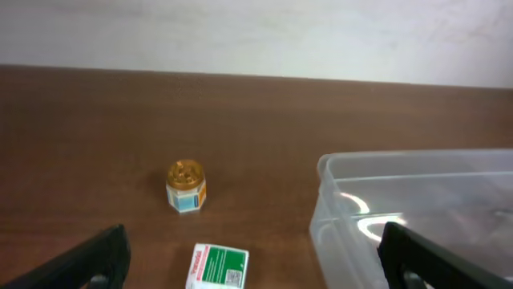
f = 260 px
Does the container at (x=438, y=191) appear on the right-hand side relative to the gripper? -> Yes.
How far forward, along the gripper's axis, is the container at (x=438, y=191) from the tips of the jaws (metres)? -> 0.184 metres.
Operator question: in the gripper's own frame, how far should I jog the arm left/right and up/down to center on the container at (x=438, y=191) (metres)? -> 0.218 metres to the right, 0.114 metres down.
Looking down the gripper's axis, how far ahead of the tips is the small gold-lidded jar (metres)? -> 0.155 metres.
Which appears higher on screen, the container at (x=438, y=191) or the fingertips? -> The container at (x=438, y=191).
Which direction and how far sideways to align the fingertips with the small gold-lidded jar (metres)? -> 0.074 metres to the left.
